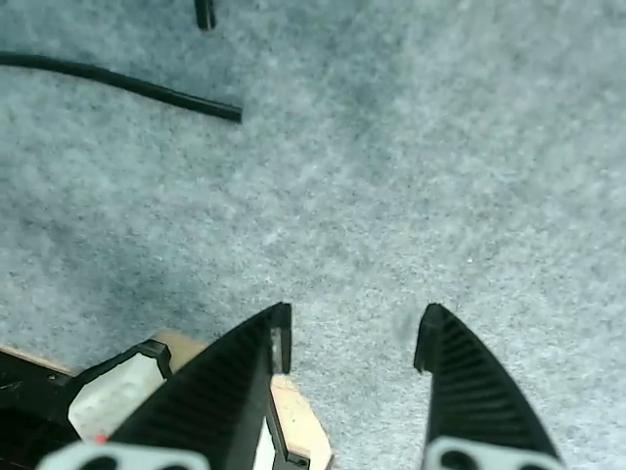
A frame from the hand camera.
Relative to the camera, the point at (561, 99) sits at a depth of 5.3 in.
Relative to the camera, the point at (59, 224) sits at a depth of 7.1 in.
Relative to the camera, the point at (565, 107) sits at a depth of 5.4 in.
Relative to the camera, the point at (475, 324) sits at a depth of 7.2 in.
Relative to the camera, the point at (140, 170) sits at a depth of 6.5 in.
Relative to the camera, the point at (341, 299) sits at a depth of 7.3 in.
